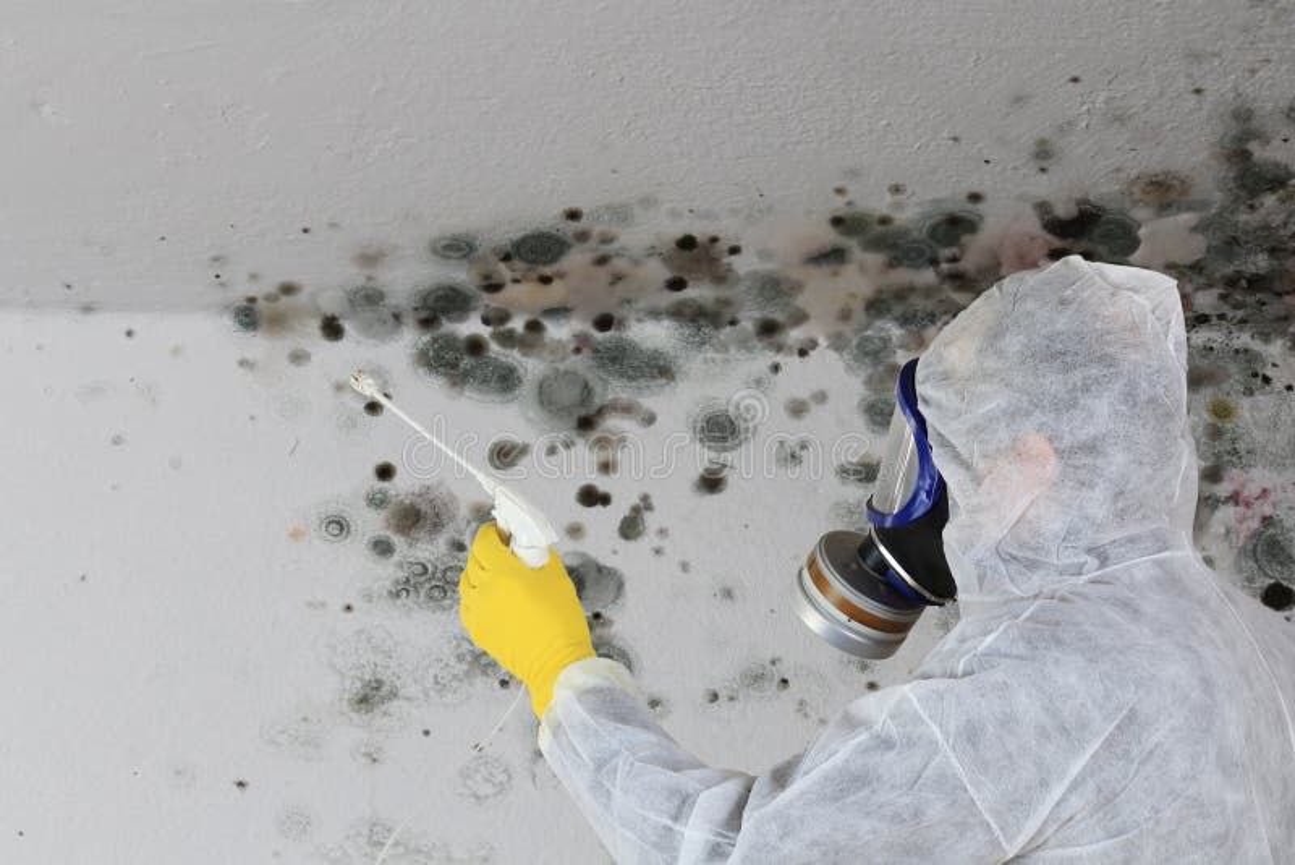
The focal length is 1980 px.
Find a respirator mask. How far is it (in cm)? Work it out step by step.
Position in the image: (891, 548)
Edges: (852, 651), (917, 363)
Size in the image = √((917 − 852)² + (651 − 363)²) = 295 px
Actual size ≈ 25.8 cm
Depth = focal length × actual size / size in the image = 1980 × 25.8 / 295 = 173.2 cm
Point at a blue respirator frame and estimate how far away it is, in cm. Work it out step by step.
Position in the image: (923, 452)
Edges: (910, 522), (915, 358)
Size in the image = √((915 − 910)² + (522 − 358)²) = 164 px
Actual size ≈ 13.8 cm
Depth = focal length × actual size / size in the image = 1980 × 13.8 / 164 = 166.6 cm
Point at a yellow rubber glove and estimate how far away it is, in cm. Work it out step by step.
Position in the image: (522, 614)
Edges: (476, 533), (552, 697)
Size in the image = √((552 − 476)² + (697 − 533)²) = 181 px
Actual size ≈ 15.6 cm
Depth = focal length × actual size / size in the image = 1980 × 15.6 / 181 = 170.7 cm
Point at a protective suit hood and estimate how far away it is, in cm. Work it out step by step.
Position in the image: (1059, 428)
Edges: (1023, 596), (1095, 266)
Size in the image = √((1095 − 1023)² + (596 − 266)²) = 338 px
Actual size ≈ 26.2 cm
Depth = focal length × actual size / size in the image = 1980 × 26.2 / 338 = 153.5 cm
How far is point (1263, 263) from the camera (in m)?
2.163
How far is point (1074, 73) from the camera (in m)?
1.844
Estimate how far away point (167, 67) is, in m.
1.716
